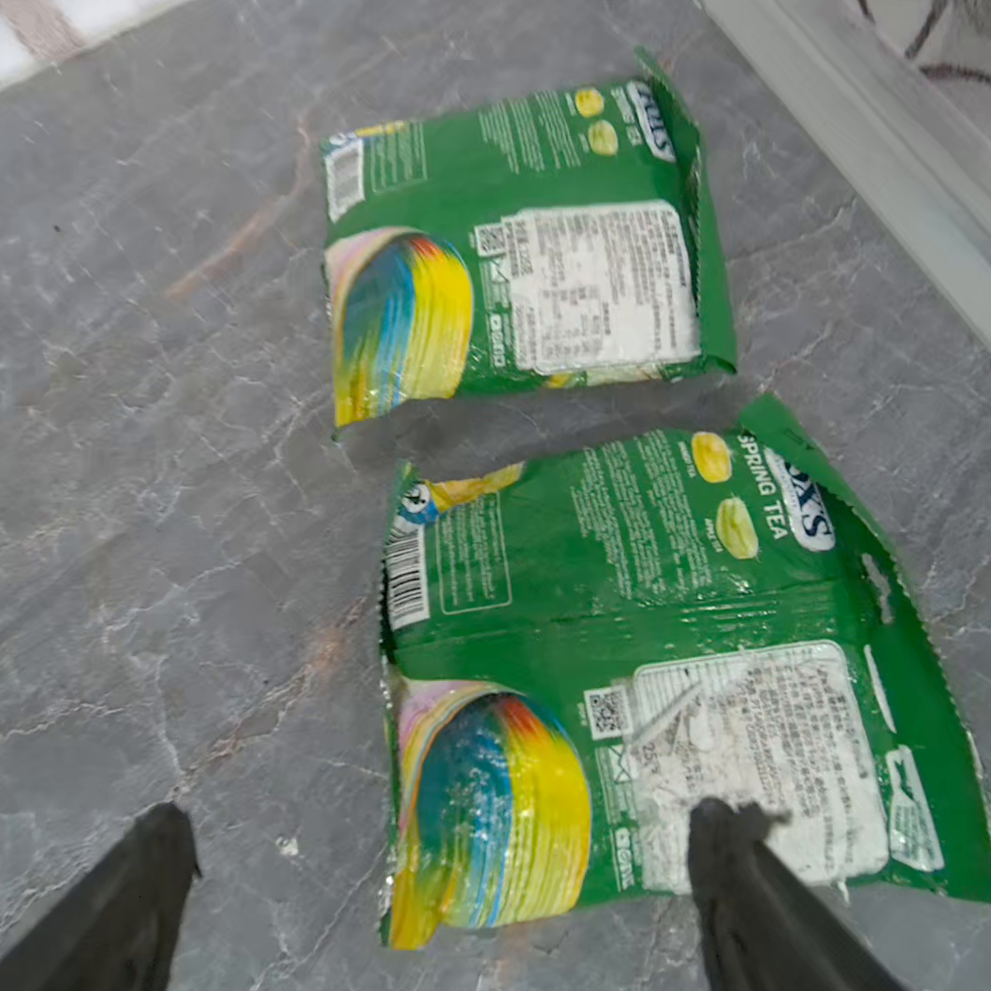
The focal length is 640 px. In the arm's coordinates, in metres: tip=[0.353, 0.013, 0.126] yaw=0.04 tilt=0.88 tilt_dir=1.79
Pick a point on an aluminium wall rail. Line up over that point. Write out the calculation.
Aluminium wall rail: pixel (969, 231)
Where the gripper would land: (490, 804)
Error right in the image ~ 0.190 m
Error up in the image ~ 0.188 m
Image right, in the arm's axes = (cos(yaw), sin(yaw)) = (cos(0.04), sin(0.04)) = (0.999, 0.040)
Image up, in the arm's axes = (-sin(yaw), cos(yaw)) = (-0.040, 0.999)
Move = error right * image right + error up * image up = 0.190 * (0.999, 0.040) + 0.188 * (-0.040, 0.999) = (0.182, 0.195) m
Goal = tip + move = (0.353, 0.013) + (0.182, 0.195) = (0.535, 0.208) m
Length of the move = sqrt(0.182**2 + 0.195**2) = 0.267 m
Already lined up (within 0.02 m)? 0.267 >= 0.02, so no
